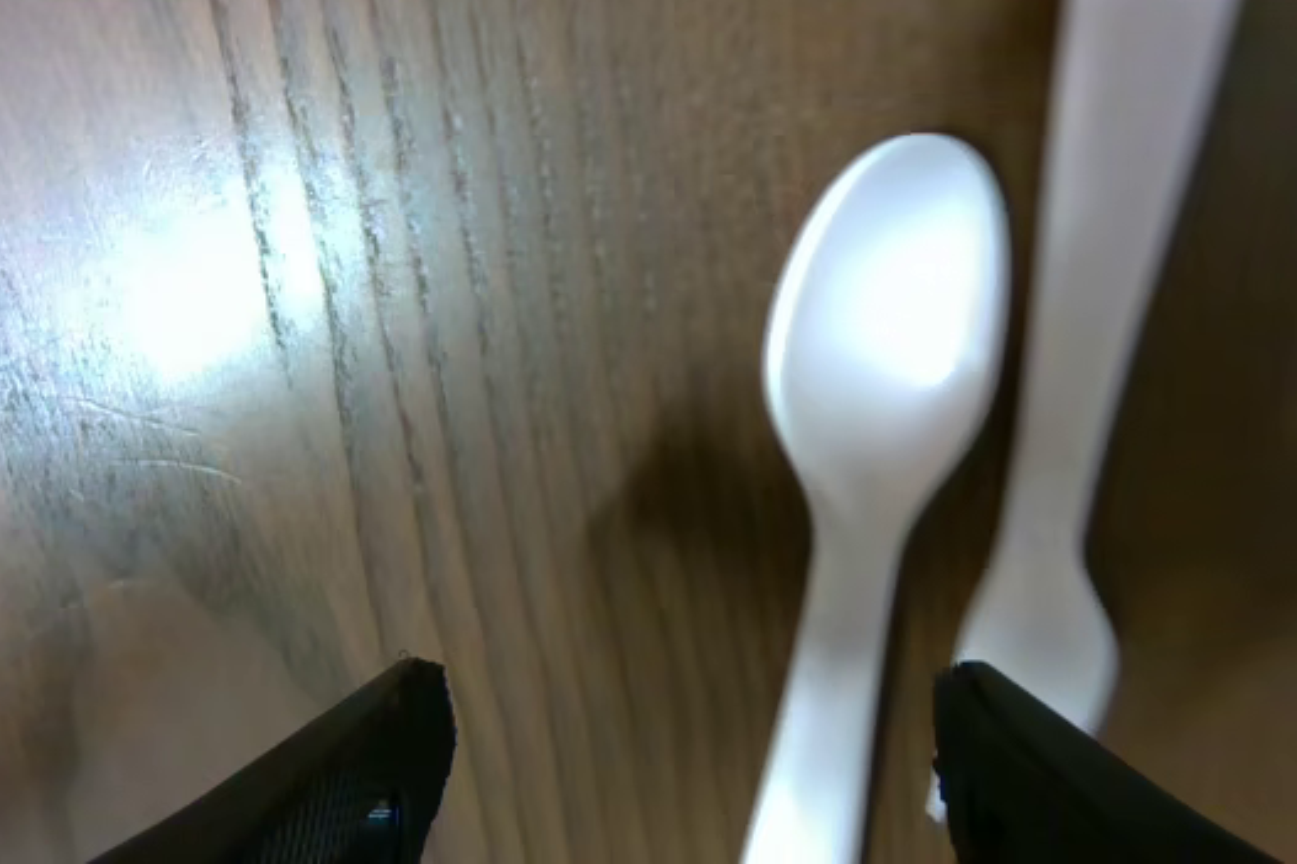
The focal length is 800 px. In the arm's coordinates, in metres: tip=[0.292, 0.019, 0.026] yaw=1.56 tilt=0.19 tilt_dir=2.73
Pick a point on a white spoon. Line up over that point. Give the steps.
White spoon: pixel (1148, 25)
Spot straight below the gripper: (657, 560)
Error right in the image ≈ 0.068 m
Error up in the image ≈ 0.082 m
Image right, in the arm's axes = (cos(yaw), sin(yaw)) = (cos(1.56), sin(1.56)) = (0.011, 1.000)
Image up, in the arm's axes = (-sin(yaw), cos(yaw)) = (-1.000, 0.011)
Move = error right × image right + error up × image up = 0.068 × (0.011, 1.000) + 0.082 × (-1.000, 0.011) = (-0.081, 0.069) m
Goal = tip + move = (0.292, 0.019) + (-0.081, 0.069) = (0.211, 0.088) m
Distance to move = √((-0.081)² + 0.069²) = 0.106 m
Lined up already (within 0.02 m)? 0.106 ≥ 0.02, so no
